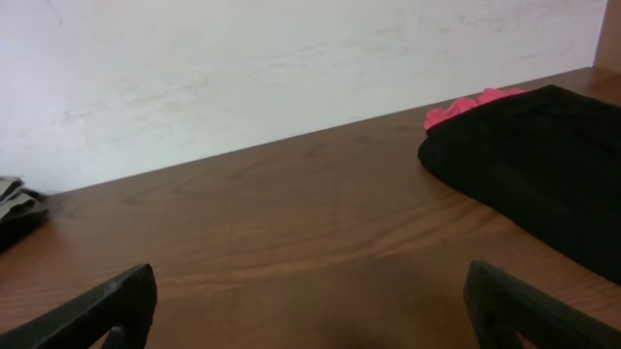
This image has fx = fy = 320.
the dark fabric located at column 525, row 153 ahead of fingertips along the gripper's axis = 274 mm
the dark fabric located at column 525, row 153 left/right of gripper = Right
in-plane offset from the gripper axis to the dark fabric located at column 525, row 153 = 255 mm right, 61 mm down
